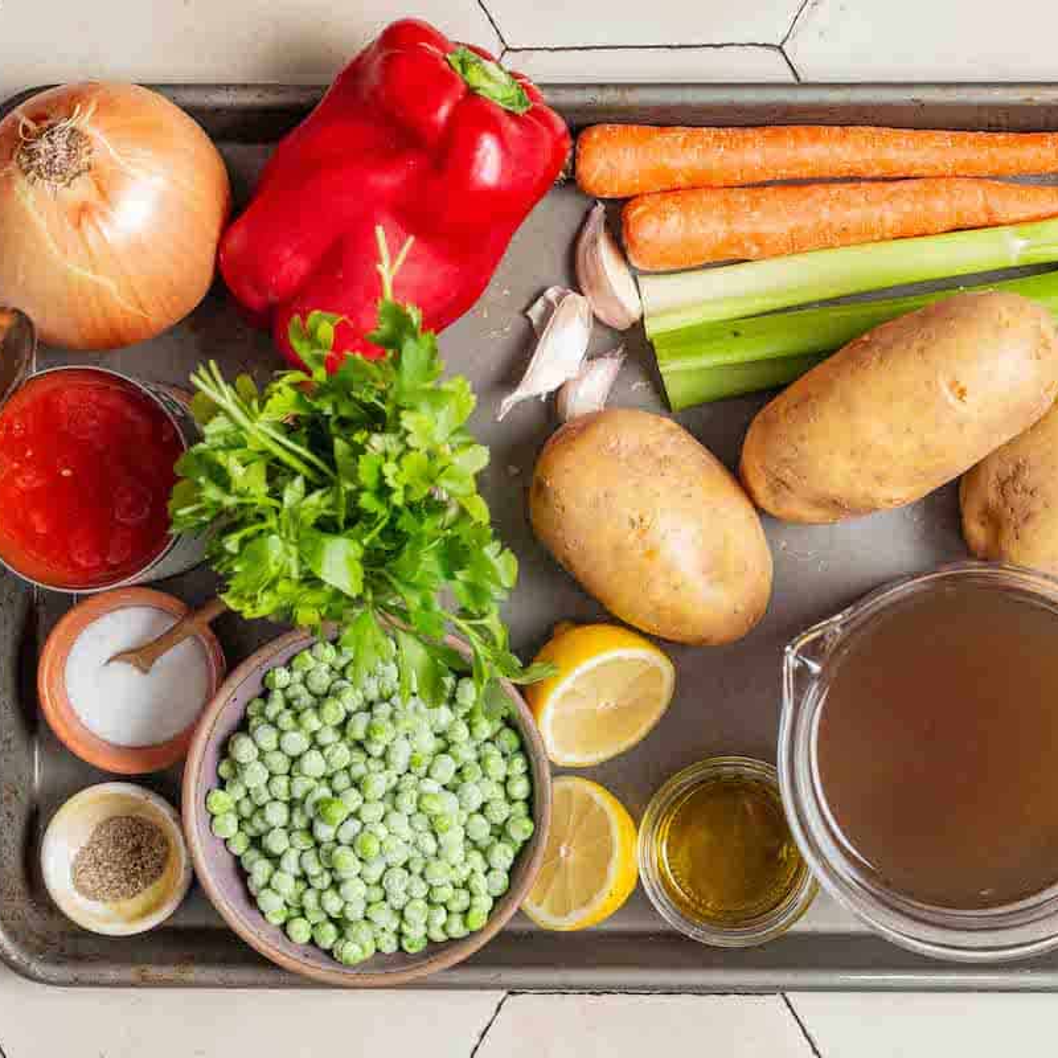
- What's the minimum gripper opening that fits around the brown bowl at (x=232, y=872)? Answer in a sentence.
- The width across the brown bowl at (x=232, y=872) works out to 13 centimetres.
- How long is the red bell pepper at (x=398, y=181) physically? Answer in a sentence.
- The maximum extent of the red bell pepper at (x=398, y=181) is roughly 13 centimetres.
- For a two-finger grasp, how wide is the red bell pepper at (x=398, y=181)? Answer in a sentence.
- The span of the red bell pepper at (x=398, y=181) from edge to edge is 9 centimetres.
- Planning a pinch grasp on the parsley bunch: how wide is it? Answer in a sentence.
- The parsley bunch measures 10 centimetres across.
